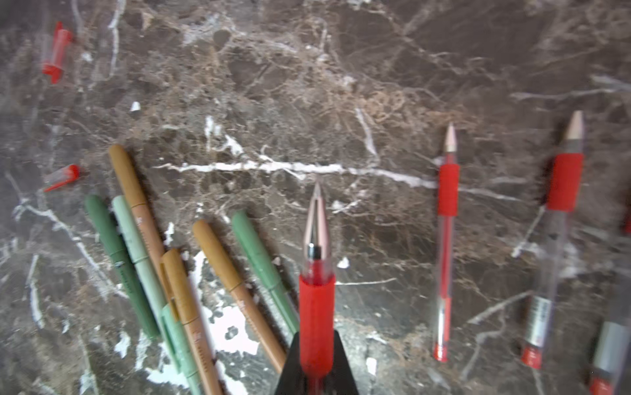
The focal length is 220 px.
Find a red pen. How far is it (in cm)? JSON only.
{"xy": [450, 169], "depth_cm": 13.3}
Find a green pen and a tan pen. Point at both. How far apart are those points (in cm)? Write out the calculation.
Green pen: at (95, 207), depth ≈ 20.7 cm
Tan pen: at (215, 254), depth ≈ 17.4 cm
Offset in the image plane ≈ 13.2 cm
Depth offset = 20.7 − 17.4 = 3.3 cm
Straight-line distance = √(offset in the image plane² + depth offset²) = √(13.2² + 3.3²) = 13.6 cm
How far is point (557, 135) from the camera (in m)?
0.128
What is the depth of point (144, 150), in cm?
20.5
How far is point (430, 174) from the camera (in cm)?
14.5
